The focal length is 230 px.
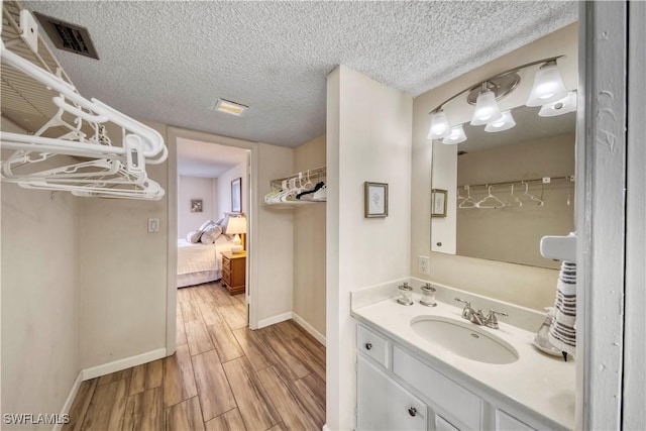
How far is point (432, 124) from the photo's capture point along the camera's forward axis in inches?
56.4

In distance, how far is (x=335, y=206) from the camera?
50.9 inches

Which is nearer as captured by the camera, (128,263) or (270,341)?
(128,263)

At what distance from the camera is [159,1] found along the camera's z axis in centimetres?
89

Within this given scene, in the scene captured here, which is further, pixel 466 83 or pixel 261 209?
pixel 261 209

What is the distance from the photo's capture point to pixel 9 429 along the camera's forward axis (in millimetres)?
961

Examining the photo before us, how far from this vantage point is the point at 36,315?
1.19 meters

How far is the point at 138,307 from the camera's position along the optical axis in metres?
2.05

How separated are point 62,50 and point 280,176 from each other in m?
1.88

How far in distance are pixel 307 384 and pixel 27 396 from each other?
1.58 m

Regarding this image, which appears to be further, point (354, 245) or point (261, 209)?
point (261, 209)

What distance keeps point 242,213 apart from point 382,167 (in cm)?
361

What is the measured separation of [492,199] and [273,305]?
2.48m

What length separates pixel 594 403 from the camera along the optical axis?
368mm

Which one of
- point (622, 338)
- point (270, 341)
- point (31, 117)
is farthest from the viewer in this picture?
point (270, 341)

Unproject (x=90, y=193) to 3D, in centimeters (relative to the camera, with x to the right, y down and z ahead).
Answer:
(-146, -14, 142)

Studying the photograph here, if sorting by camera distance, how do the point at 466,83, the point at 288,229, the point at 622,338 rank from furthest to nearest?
the point at 288,229 > the point at 466,83 > the point at 622,338

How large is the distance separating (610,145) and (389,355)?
3.76ft

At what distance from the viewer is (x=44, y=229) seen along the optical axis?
1.28m

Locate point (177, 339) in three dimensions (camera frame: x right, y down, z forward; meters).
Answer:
(-1.55, 1.32, 2.41)

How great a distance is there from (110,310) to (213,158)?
9.75 ft

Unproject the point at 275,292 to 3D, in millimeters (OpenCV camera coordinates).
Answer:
(-593, 948, 2797)

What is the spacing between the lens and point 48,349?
130 centimetres
